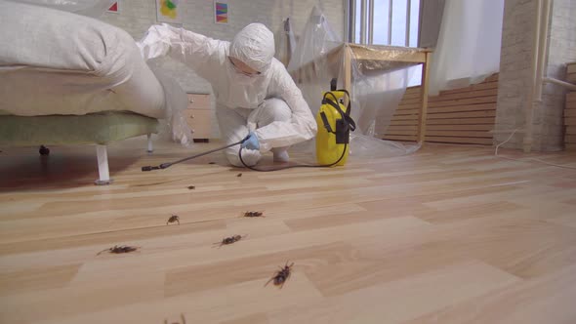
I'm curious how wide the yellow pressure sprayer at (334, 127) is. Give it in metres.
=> 0.182 m
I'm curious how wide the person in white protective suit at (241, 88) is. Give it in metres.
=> 0.473 m
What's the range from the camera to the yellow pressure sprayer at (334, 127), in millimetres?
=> 1623 mm
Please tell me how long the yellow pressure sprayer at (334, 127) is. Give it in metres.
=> 0.417 m
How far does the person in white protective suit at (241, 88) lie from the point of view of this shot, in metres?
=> 1.621 m
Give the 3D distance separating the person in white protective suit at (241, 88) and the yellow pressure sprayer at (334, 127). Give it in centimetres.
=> 48.7 cm
